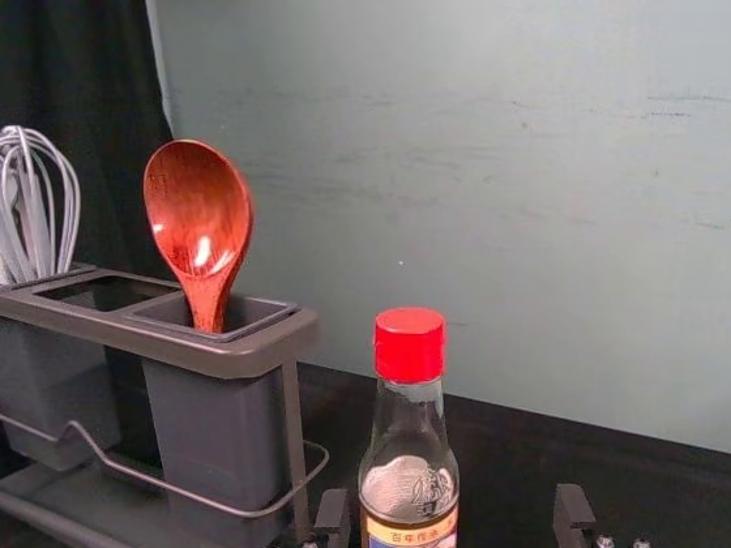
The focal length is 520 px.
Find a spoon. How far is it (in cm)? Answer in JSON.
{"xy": [199, 230], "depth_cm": 26.2}
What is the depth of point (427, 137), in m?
0.73
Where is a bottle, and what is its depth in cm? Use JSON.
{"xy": [411, 483], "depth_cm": 21.3}
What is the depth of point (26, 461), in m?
0.39
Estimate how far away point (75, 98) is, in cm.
78.7
